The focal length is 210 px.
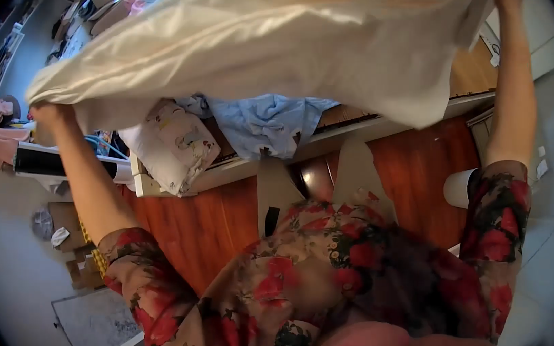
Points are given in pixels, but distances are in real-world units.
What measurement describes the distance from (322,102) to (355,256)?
55.8cm

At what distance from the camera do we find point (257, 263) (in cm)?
31.2

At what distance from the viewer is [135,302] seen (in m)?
0.173

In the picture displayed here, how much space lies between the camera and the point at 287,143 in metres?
0.706

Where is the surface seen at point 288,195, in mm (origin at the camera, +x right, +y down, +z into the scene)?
(34, 67, 609)

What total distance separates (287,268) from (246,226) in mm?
990

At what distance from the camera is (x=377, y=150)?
1.048 m

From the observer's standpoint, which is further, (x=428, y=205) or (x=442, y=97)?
(x=428, y=205)

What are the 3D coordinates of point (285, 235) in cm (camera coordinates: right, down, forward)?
(1.6, 11.4, 36.6)

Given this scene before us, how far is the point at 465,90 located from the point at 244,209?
1.404 meters

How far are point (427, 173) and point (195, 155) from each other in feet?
3.651

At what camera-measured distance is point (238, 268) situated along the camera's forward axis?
0.289 meters

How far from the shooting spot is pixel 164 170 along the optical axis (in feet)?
2.024

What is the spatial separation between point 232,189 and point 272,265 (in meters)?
1.004

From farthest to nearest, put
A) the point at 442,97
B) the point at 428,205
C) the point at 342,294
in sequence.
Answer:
the point at 428,205 > the point at 442,97 > the point at 342,294

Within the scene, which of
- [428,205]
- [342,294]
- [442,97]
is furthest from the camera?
[428,205]

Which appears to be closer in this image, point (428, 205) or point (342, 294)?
point (342, 294)

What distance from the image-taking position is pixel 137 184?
2.528 ft

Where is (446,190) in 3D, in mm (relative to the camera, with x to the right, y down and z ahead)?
(948, 95, 885)

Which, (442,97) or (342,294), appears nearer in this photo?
(342,294)

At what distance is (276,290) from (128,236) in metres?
0.220

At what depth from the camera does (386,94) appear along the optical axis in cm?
49.3

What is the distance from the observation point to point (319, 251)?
0.315 m
